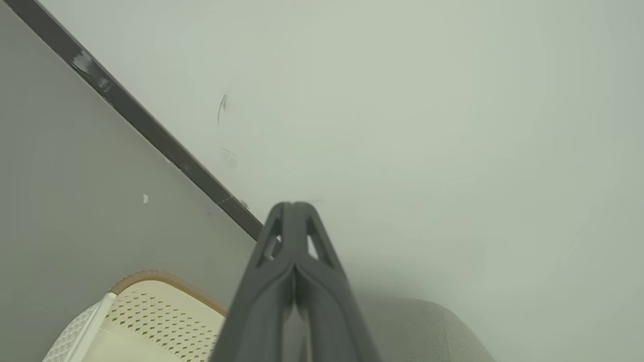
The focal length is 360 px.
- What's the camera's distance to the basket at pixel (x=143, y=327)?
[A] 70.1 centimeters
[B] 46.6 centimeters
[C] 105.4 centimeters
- B
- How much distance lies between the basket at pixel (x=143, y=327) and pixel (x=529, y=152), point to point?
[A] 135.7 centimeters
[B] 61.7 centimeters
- B
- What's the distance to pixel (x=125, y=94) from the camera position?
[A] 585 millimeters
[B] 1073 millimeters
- A
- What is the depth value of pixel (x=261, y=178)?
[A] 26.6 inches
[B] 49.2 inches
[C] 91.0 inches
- A
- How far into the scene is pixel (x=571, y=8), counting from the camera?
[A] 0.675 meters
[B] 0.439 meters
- B
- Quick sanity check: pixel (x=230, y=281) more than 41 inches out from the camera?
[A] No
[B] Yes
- A
